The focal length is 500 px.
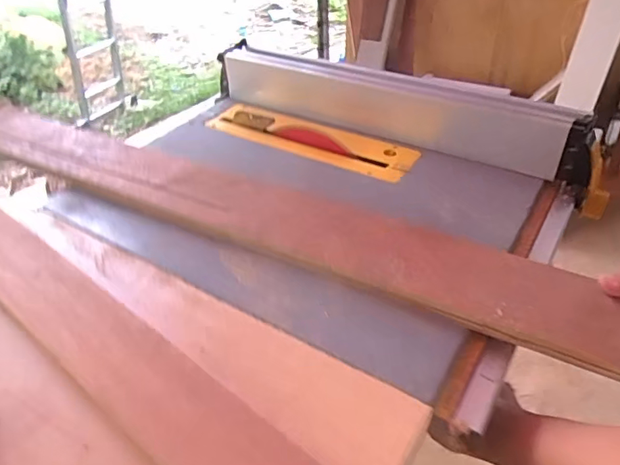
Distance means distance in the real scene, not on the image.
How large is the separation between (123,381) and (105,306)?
9.4 cm

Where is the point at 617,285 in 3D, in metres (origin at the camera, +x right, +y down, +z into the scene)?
(0.291, 0.050, 0.469)

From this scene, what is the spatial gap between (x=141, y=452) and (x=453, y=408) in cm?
25.8

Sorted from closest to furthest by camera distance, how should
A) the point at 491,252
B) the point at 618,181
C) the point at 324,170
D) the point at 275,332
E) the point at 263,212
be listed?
the point at 275,332 < the point at 491,252 < the point at 263,212 < the point at 324,170 < the point at 618,181

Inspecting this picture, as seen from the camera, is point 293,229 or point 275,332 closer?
point 275,332

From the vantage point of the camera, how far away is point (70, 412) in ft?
1.358

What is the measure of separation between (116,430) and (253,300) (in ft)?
0.576

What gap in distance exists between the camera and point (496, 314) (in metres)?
0.463

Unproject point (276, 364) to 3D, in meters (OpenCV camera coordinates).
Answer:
(-0.030, 0.119, 0.447)

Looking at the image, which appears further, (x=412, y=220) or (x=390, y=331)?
(x=412, y=220)

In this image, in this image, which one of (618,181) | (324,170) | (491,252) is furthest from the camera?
(618,181)

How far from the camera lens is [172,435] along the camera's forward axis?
0.391 metres

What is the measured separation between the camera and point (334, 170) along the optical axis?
0.707 m

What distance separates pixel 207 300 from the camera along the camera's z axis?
51.9 centimetres

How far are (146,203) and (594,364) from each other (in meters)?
0.524

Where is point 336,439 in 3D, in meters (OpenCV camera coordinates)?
(0.022, 0.166, 0.397)

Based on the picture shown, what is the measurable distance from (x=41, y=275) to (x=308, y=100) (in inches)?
20.02

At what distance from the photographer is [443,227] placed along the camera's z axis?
23.16 inches

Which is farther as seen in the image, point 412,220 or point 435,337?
point 412,220

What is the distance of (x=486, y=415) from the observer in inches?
16.53

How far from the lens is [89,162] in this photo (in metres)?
0.713

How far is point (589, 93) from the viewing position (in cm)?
170.6

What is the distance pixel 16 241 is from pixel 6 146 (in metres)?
0.255
